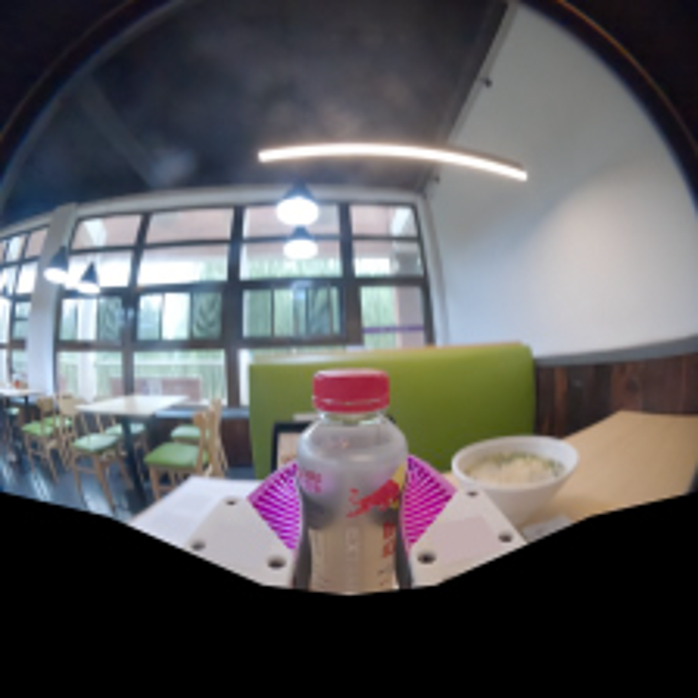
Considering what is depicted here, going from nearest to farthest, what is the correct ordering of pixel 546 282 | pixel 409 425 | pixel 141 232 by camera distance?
pixel 409 425
pixel 546 282
pixel 141 232

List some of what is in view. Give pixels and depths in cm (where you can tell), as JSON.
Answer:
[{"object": "pale table", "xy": [624, 468]}, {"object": "clear plastic water bottle", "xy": [350, 468]}, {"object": "white bowl", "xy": [515, 472], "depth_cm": 29.9}]

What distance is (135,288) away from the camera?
233.0 cm

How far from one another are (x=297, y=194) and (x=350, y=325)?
159.5 cm

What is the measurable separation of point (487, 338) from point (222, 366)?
102.34 inches

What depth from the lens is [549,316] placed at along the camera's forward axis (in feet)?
3.93

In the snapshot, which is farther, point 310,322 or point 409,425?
point 310,322

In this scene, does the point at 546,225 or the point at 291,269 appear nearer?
the point at 546,225

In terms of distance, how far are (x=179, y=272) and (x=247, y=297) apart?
918mm

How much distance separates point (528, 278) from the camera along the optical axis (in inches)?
53.69

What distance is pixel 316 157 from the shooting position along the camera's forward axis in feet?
7.66

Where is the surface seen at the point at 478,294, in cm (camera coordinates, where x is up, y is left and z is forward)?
(44.8, -107.7, 209.4)

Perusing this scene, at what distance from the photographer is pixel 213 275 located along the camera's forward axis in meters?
2.70

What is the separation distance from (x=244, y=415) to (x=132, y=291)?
1.99m

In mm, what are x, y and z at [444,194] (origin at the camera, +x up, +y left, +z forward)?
(1588, -970, 2389)

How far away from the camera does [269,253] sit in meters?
2.87

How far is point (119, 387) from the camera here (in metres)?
2.21

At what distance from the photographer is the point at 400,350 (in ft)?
3.54
